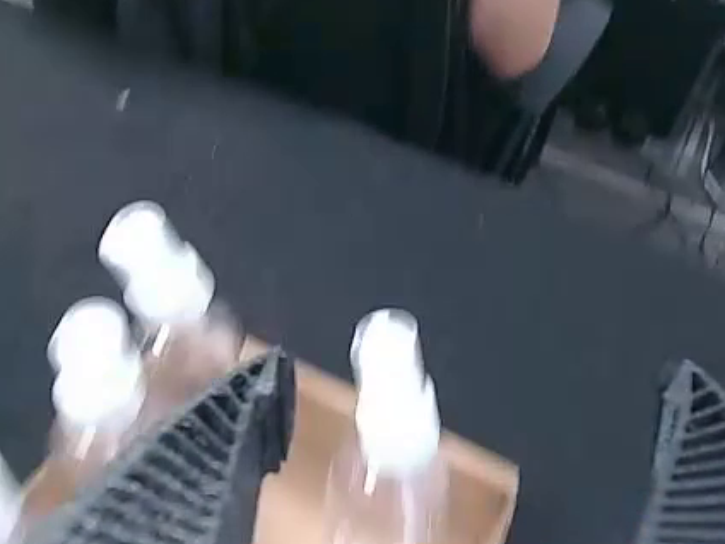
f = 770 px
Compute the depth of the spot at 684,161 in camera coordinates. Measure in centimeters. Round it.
155
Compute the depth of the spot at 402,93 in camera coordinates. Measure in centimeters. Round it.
51
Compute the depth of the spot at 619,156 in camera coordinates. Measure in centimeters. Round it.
154
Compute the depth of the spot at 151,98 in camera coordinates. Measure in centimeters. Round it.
46
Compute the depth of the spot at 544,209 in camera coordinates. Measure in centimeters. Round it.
43
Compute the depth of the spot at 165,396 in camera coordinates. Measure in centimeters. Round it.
26
